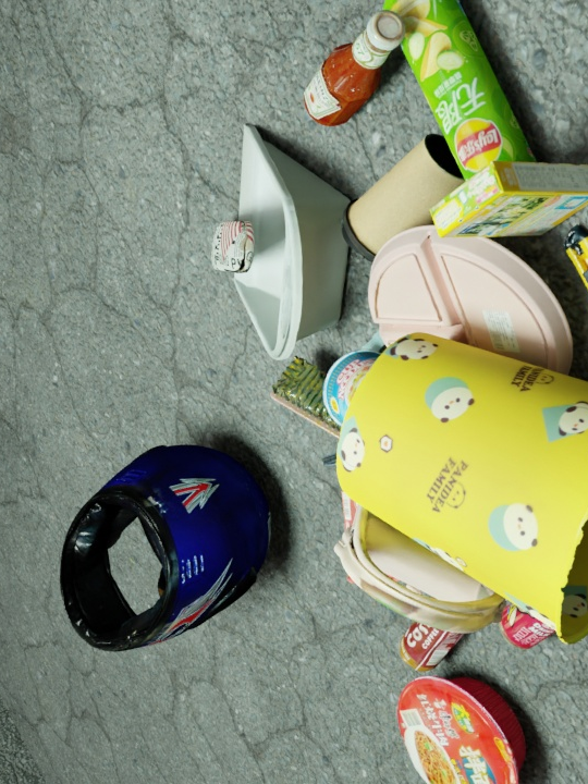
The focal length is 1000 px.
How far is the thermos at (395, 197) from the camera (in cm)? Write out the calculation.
Edge pixels: (351, 246), (453, 157)
Real size across the line of sight ≈ 14.0 cm
Apparent size = sqrt((453 - 351)^2 + (246 - 157)^2) = 135 px
Distance = focal length * real size / apparent size = 1000 * 14.0 / 135 = 103.7 cm
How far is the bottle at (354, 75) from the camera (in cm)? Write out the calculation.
Edge pixels: (395, 13), (316, 121)
Real size across the line of sight ≈ 13.3 cm
Apparent size = sqrt((395 - 316)^2 + (121 - 13)^2) = 134 px
Distance = focal length * real size / apparent size = 1000 * 13.3 / 134 = 99.3 cm
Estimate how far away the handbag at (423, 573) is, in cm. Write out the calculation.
Edge pixels: (343, 509), (500, 610)
Real size across the line of sight ≈ 18.4 cm
Apparent size = sqrt((500 - 343)^2 + (610 - 509)^2) = 187 px
Distance = focal length * real size / apparent size = 1000 * 18.4 / 187 = 98.4 cm
